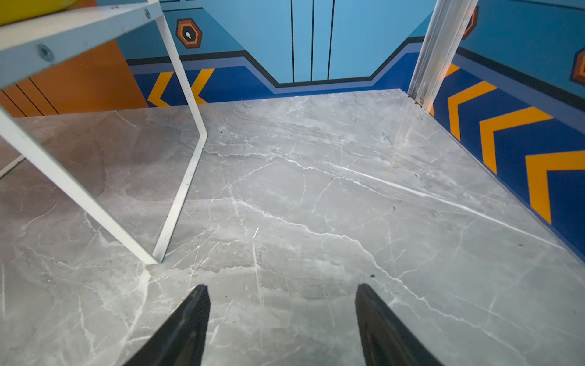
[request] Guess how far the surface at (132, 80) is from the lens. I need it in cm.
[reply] 42.5 centimetres.
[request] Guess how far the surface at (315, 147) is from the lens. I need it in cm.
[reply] 30.0 centimetres.
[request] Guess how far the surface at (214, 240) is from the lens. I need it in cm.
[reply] 20.6 centimetres.
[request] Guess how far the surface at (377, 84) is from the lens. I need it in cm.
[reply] 44.2 centimetres.
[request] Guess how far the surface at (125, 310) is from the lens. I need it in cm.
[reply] 16.7 centimetres.
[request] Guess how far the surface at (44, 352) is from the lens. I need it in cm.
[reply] 15.1 centimetres.
